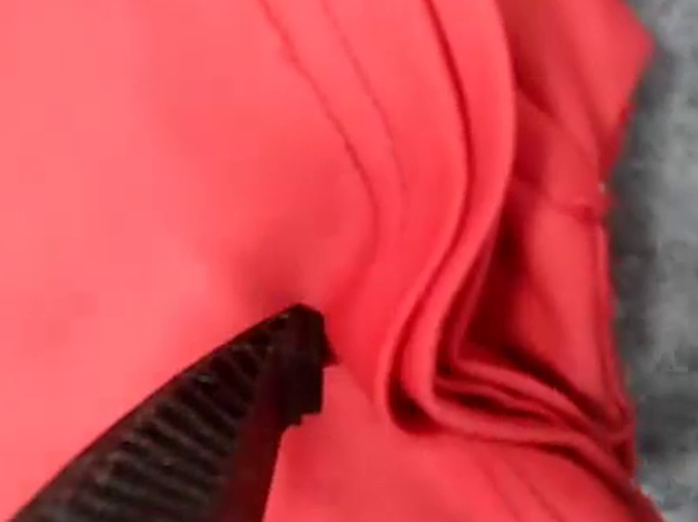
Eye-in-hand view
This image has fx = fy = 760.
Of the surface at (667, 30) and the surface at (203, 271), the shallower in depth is the surface at (667, 30).
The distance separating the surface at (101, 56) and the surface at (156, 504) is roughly 6.7 cm.
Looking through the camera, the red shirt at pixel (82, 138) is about 12.1 cm away.
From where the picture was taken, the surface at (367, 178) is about 11.3 cm away.
